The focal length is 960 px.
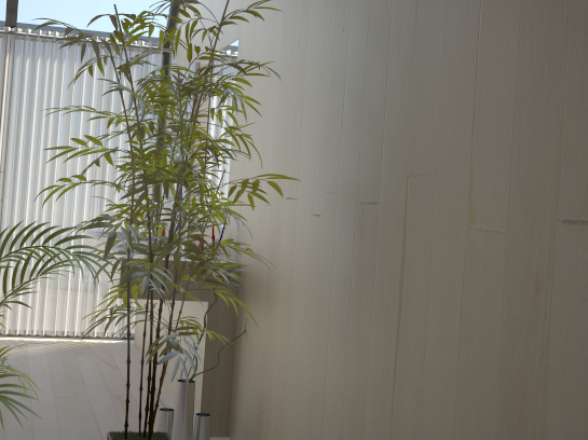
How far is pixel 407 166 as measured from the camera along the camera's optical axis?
2.54m

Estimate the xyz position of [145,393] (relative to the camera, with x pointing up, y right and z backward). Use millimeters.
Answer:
(-914, -789, -5093)

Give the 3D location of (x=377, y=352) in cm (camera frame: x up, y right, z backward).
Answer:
(-36, 23, -268)

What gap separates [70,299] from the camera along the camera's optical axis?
21.6 feet

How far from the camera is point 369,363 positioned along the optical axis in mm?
2726

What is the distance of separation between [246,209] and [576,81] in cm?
257

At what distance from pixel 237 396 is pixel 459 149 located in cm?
225

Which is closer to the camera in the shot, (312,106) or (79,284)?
(312,106)

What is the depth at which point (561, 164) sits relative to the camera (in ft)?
6.00

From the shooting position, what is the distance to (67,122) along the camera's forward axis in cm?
647

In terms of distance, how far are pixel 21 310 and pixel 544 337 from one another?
5.19m

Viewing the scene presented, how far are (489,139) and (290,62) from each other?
170 centimetres

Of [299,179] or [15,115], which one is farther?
[15,115]

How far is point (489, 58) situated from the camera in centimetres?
213

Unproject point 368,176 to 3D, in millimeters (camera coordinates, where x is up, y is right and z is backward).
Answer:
(129, 218, -2813)

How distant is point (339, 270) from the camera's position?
3.01 metres

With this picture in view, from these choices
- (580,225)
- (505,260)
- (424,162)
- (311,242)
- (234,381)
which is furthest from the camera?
(234,381)

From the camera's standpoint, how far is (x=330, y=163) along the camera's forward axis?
3.15 m

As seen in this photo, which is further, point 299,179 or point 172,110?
point 299,179

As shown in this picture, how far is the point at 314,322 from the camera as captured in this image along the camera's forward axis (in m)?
3.23

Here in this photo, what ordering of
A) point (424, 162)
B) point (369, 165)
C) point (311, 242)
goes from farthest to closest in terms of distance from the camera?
point (311, 242)
point (369, 165)
point (424, 162)

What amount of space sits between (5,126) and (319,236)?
150 inches

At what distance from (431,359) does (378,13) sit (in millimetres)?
1060
